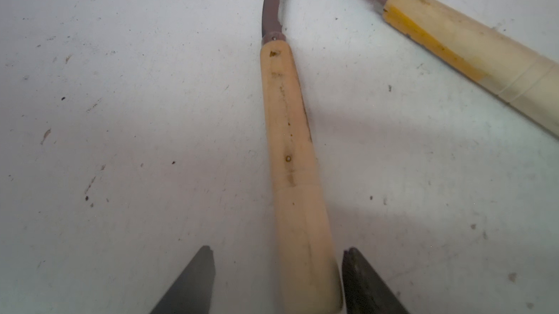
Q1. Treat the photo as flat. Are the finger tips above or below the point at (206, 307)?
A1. The finger tips appear above the point at (206, 307) in the photo.

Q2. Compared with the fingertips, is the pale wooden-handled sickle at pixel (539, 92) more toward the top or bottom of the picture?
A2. The pale wooden-handled sickle at pixel (539, 92) is nearer the top of the picture than the fingertips.

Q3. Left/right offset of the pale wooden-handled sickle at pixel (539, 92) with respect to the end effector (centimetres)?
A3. 12 cm right to line up with the pale wooden-handled sickle at pixel (539, 92).

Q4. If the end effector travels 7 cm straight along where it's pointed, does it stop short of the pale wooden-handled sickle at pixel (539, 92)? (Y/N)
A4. N

